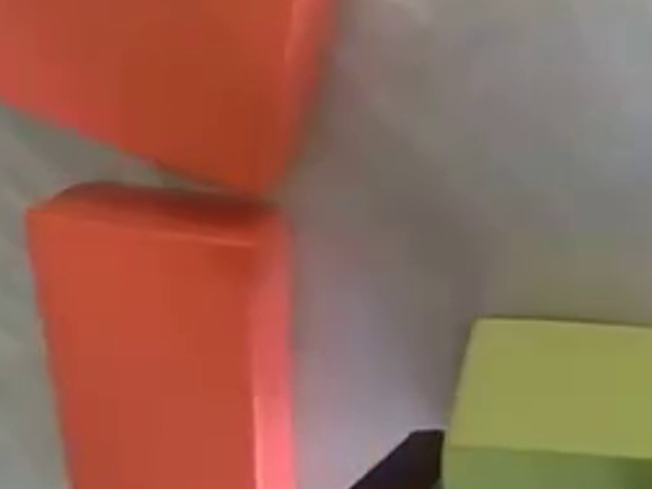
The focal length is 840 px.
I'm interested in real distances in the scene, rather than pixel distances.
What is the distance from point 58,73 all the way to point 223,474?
0.056 m

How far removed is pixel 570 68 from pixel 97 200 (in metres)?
0.060

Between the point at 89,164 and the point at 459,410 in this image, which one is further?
the point at 89,164

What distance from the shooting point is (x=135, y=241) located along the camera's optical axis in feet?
0.361

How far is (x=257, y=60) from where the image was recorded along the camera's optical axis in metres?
0.096

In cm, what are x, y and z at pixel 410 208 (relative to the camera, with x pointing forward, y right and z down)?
(11.2, 1.2, -0.5)

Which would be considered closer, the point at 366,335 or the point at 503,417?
the point at 503,417

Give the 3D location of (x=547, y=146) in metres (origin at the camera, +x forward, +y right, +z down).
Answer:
(0.103, 0.028, -0.012)

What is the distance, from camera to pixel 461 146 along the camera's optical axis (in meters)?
0.107

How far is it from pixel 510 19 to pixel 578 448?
5.0 cm

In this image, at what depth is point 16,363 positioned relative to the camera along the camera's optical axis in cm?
14.5

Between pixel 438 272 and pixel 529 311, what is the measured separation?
0.013m

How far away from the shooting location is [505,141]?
0.104m

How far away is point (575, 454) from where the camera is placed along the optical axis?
8.2 cm

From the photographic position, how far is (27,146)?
0.128 m

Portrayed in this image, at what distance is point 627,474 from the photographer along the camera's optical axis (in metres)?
0.081
